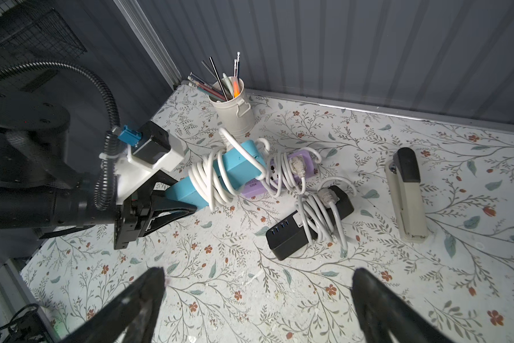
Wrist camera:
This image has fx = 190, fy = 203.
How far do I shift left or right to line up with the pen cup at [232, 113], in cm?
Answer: I'd say 7.0 cm to the left.
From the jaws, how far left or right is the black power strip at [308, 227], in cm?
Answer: Roughly 7.8 cm to the right for the black power strip at [308, 227].
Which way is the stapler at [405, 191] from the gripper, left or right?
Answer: Easy: right.
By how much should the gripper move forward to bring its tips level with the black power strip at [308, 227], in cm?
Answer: Around 18.0 cm to go.
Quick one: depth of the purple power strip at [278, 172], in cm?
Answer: Estimated at 37.7 cm.
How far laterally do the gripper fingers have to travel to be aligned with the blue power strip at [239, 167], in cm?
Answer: Around 3.0 cm to the left.
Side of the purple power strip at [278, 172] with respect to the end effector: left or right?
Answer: Right!
